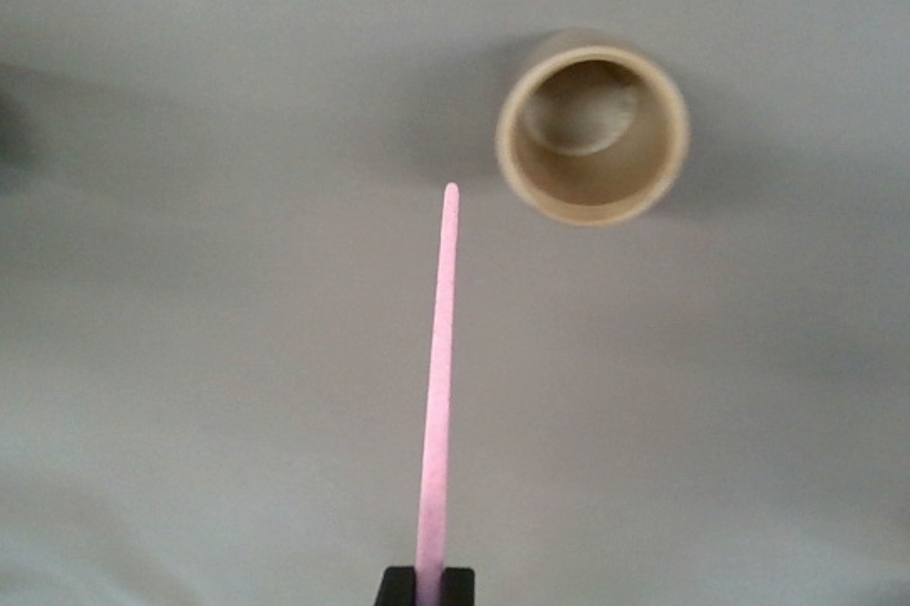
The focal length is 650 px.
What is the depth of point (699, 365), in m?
0.489
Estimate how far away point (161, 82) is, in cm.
41.5
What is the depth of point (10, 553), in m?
0.672
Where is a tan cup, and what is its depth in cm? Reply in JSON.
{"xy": [592, 128], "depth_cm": 39.8}
